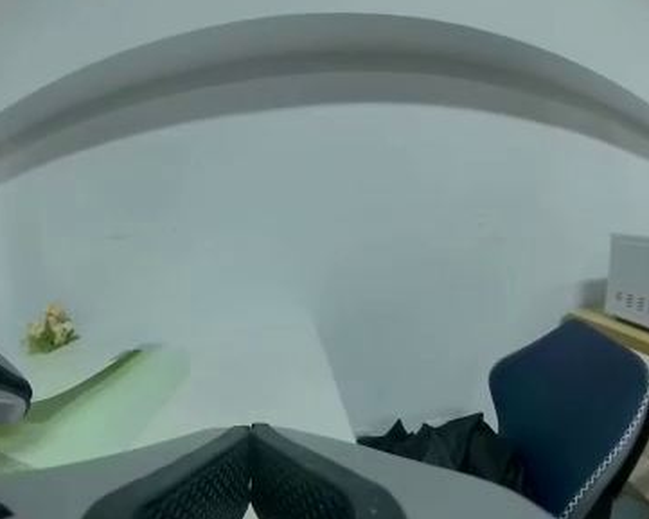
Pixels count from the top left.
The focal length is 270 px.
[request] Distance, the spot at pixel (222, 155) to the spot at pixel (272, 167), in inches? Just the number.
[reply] 5.3
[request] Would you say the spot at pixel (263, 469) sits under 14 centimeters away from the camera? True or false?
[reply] True.
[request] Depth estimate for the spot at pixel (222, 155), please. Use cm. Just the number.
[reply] 64.4
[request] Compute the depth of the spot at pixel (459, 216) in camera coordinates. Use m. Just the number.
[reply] 0.744
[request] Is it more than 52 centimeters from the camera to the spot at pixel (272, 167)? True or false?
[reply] True.
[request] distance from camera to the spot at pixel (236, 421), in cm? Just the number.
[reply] 29.0
